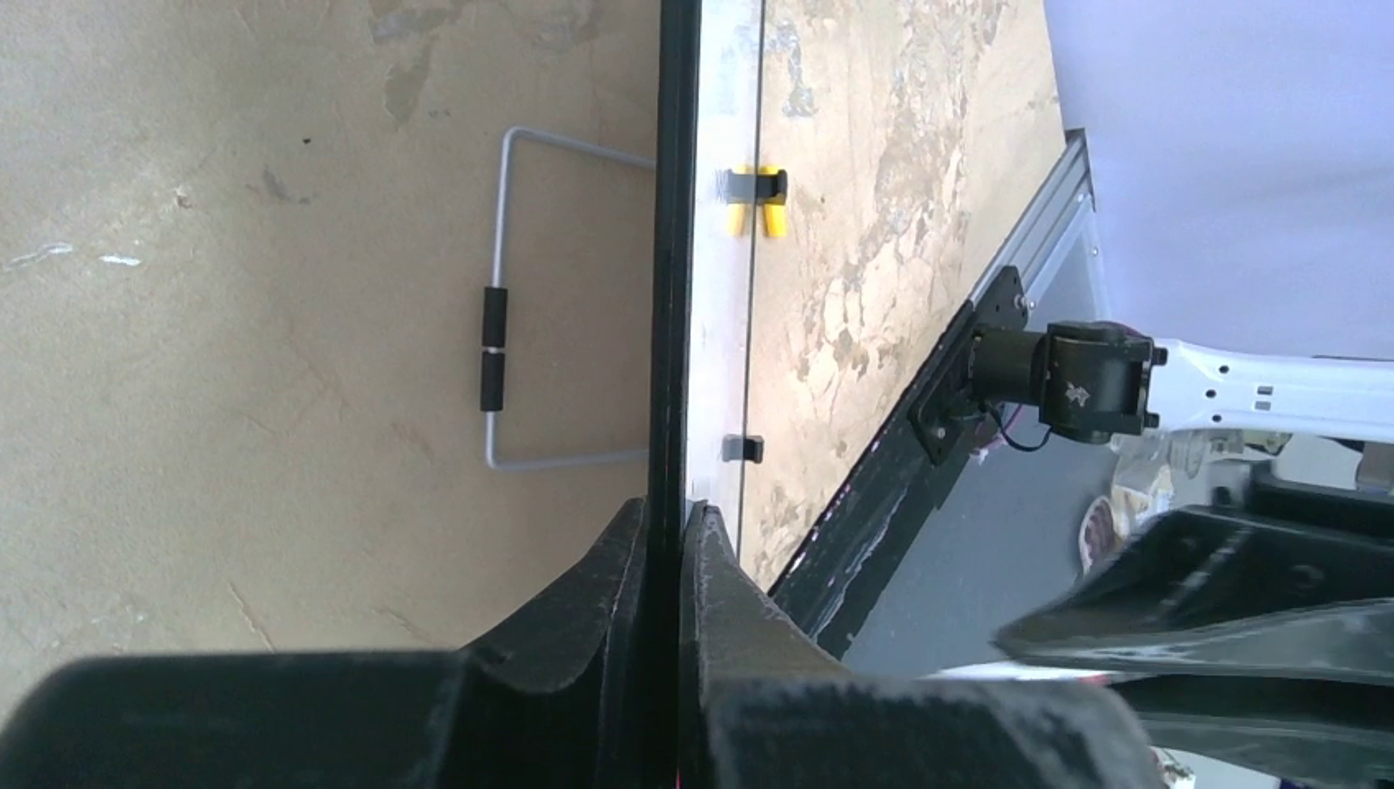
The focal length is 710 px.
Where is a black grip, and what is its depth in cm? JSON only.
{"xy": [490, 357], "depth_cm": 31.9}
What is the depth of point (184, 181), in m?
0.234
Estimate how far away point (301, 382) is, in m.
0.267
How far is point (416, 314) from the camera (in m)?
0.294
